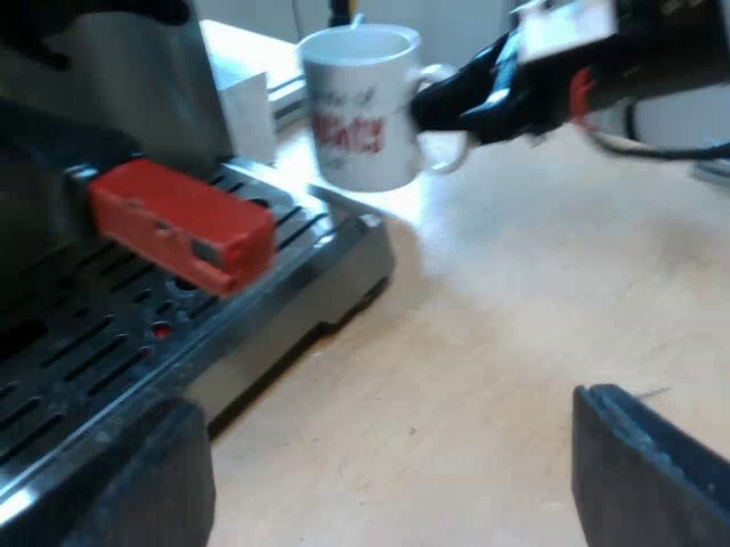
Query: Do you know how wide the red-ended holder handle is? Answer in centimeters. Just the number.
Result: 2.4
Query: How long does the red-ended holder handle measure from end to end? Answer in centimeters. Just the number.
Result: 4.9
